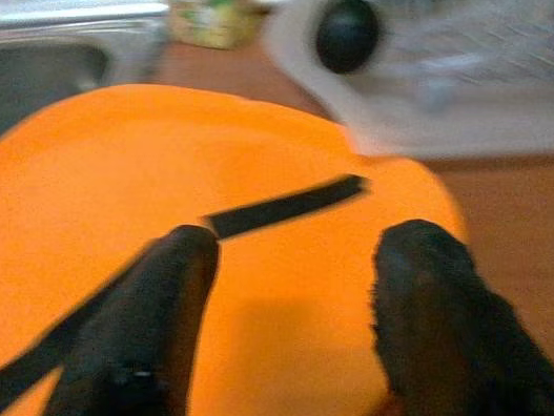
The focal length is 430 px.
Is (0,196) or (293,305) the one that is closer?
(293,305)

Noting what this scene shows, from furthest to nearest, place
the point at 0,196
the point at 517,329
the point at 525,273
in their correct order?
the point at 0,196 > the point at 525,273 > the point at 517,329

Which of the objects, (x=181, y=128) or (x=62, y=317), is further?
(x=181, y=128)

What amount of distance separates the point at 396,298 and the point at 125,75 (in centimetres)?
31.3

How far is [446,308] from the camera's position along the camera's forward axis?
7.0 cm

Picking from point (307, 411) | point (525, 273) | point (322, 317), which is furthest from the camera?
point (525, 273)

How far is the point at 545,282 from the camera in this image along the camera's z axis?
17.3 centimetres

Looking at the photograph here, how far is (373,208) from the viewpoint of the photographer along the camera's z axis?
18.7 cm

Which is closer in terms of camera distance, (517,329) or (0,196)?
(517,329)

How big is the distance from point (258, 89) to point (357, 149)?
0.403 feet

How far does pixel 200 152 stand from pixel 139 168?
32 millimetres

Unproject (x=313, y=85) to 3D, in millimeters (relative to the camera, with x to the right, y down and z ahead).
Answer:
(24, -79, 272)

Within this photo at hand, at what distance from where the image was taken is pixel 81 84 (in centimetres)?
40.8

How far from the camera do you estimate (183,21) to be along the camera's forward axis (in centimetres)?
37.1

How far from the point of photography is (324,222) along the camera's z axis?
18.3cm

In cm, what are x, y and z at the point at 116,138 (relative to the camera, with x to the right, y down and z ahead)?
(-8.9, -3.9, 23.0)

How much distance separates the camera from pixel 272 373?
13.1 centimetres

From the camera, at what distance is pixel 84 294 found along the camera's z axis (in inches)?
6.48

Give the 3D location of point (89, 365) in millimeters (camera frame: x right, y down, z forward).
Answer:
(-27, 23, 60)

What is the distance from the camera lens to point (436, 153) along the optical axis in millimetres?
219

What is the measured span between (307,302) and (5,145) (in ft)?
0.609

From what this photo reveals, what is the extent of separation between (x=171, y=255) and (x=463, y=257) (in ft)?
0.187

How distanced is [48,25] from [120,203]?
0.346 metres
